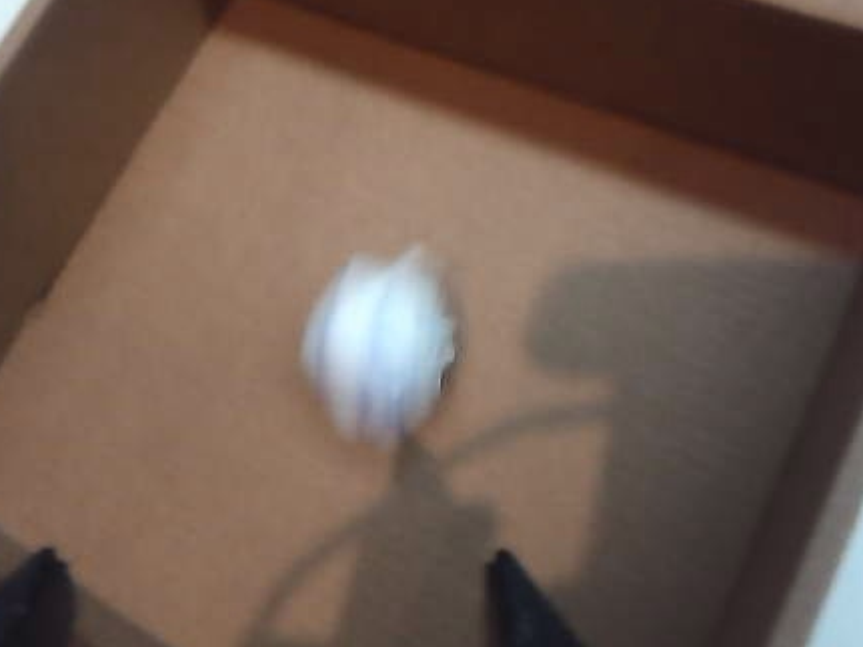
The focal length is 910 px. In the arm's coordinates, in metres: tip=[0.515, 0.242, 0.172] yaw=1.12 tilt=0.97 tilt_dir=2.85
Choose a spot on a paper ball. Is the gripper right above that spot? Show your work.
Paper ball: at (381, 325)
Where the gripper would land: (455, 606)
Error right in the picture: about -0.011 m
Error up in the picture: about 0.058 m
Picture right, in the arm's axes = (cos(yaw), sin(yaw)) = (cos(1.12), sin(1.12)) = (0.436, 0.900)
Picture up, in the arm's axes = (-sin(yaw), cos(yaw)) = (-0.900, 0.436)
Move = error right * picture right + error up * picture up = -0.011 * (0.436, 0.900) + 0.058 * (-0.900, 0.436) = (-0.057, 0.015) m
Goal = tip + move = (0.515, 0.242) + (-0.057, 0.015) = (0.458, 0.257) m
Distance to move = sqrt((-0.057)^2 + 0.015^2) = 0.059 m
Lined up (within 0.02 m)? 0.059 >= 0.02, so no
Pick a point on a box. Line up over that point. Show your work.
Box: at (621, 35)
Where the gripper would land: (455, 606)
Error right in the picture: about 0.046 m
Error up in the picture: about 0.125 m
Picture right, in the arm's axes = (cos(yaw), sin(yaw)) = (cos(1.12), sin(1.12)) = (0.436, 0.900)
Picture up, in the arm's axes = (-sin(yaw), cos(yaw)) = (-0.900, 0.436)
Move = error right * picture right + error up * picture up = 0.046 * (0.436, 0.900) + 0.125 * (-0.900, 0.436) = (-0.092, 0.096) m
Goal = tip + move = (0.515, 0.242) + (-0.092, 0.096) = (0.423, 0.338) m
Distance to move = sqrt((-0.092)^2 + 0.096^2) = 0.133 m
Lined up before moving (within 0.02 m)? 0.133 >= 0.02, so no
